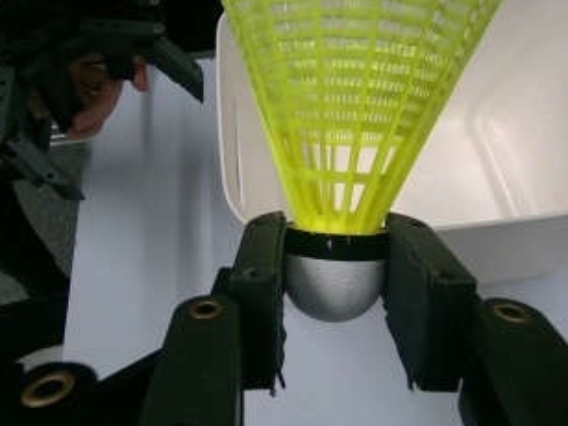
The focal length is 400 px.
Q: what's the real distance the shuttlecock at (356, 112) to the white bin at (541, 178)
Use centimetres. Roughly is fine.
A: around 32 cm
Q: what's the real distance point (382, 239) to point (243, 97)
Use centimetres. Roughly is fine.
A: around 23 cm
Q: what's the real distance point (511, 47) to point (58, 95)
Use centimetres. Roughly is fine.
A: around 35 cm
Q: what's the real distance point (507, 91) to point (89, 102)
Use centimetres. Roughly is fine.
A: around 35 cm
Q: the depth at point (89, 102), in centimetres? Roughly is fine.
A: around 31 cm
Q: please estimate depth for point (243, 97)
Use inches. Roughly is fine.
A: around 12 in
